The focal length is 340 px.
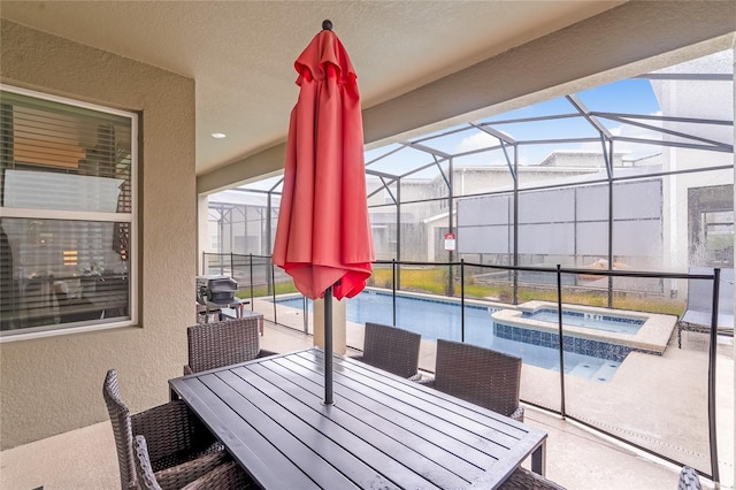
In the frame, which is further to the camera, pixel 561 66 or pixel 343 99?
pixel 561 66

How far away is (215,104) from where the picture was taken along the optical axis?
3.78 meters

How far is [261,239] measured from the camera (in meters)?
9.62

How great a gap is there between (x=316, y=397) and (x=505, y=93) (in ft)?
8.12

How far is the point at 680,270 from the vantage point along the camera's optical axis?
5.19 m

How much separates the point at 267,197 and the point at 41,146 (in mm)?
6806

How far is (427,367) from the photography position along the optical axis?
3846 mm

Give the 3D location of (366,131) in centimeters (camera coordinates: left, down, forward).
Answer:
(2, -123, 372)

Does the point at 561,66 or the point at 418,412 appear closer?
the point at 418,412

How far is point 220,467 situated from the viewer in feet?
3.83

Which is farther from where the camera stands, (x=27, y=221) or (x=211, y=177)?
(x=211, y=177)

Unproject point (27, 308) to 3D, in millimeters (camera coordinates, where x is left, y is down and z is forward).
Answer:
(2525, 473, 2527)

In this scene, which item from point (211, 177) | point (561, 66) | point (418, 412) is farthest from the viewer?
point (211, 177)

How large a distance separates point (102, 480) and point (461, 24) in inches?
147

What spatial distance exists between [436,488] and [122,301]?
301cm

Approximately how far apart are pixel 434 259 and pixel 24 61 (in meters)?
7.73

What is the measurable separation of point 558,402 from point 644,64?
104 inches

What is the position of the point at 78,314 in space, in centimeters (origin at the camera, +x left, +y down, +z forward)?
(232, 56, 274)

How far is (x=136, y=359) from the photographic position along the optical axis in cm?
288

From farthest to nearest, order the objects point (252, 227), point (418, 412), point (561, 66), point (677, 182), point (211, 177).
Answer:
point (252, 227) → point (211, 177) → point (677, 182) → point (561, 66) → point (418, 412)

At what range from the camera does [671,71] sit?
375 centimetres

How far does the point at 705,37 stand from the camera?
183 centimetres

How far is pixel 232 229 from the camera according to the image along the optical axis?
967 cm
